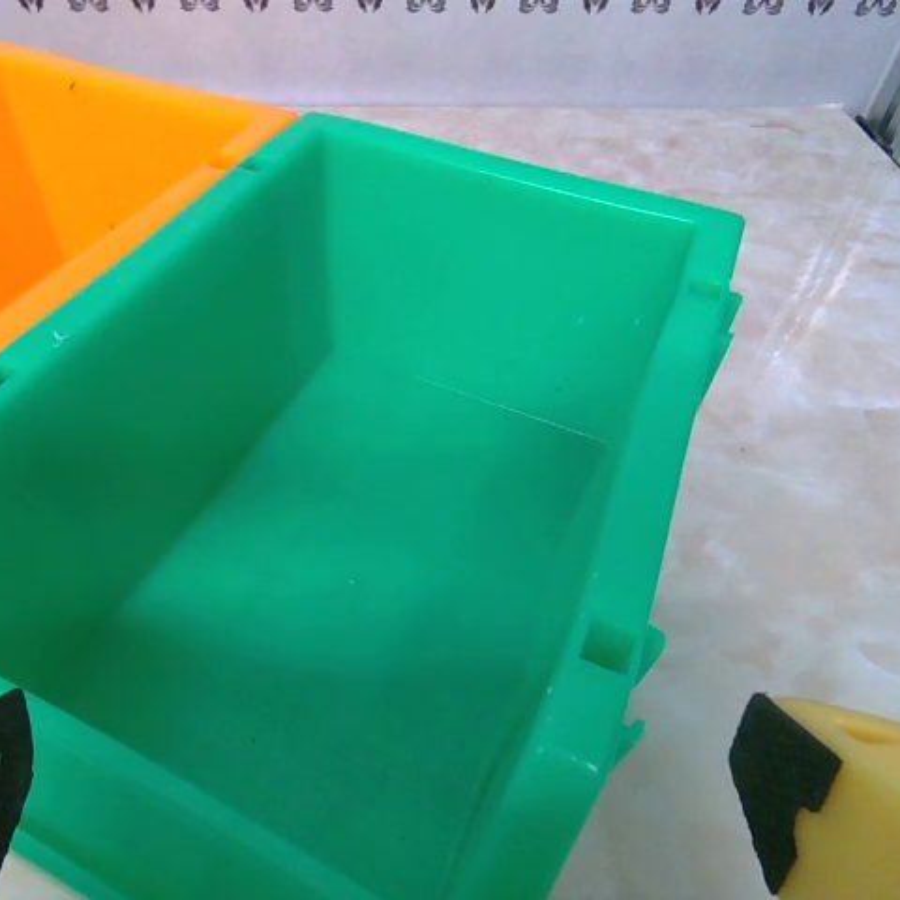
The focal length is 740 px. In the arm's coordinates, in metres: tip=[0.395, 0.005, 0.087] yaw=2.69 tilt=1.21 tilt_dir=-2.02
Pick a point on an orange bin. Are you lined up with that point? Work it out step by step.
Orange bin: at (55, 188)
Spot straight below the gripper: (382, 889)
Gap right in the image ≈ -0.113 m
Gap up in the image ≈ 0.208 m
Image right, in the arm's axes = (cos(yaw), sin(yaw)) = (cos(2.69), sin(2.69)) = (-0.900, 0.436)
Image up, in the arm's axes = (-sin(yaw), cos(yaw)) = (-0.436, -0.900)
Move = gap right * image right + gap up * image up = -0.113 * (-0.900, 0.436) + 0.208 * (-0.436, -0.900) = (0.011, -0.236) m
Goal = tip + move = (0.395, 0.005) + (0.011, -0.236) = (0.406, -0.231) m
Length of the move = sqrt(0.011^2 + (-0.236)^2) = 0.236 m
Lined up (within 0.02 m)? 0.236 >= 0.02, so no
